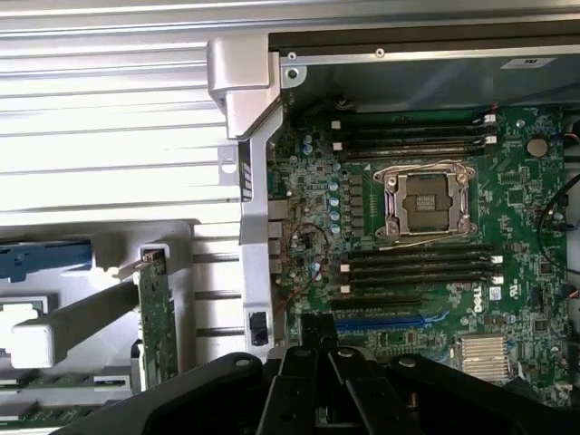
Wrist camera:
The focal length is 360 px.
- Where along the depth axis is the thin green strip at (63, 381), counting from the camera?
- 14.0 inches
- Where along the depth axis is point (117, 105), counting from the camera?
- 14.6 inches
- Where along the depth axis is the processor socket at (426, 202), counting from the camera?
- 13.8 inches
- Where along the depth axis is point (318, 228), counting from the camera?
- 13.9 inches
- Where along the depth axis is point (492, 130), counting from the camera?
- 13.3 inches
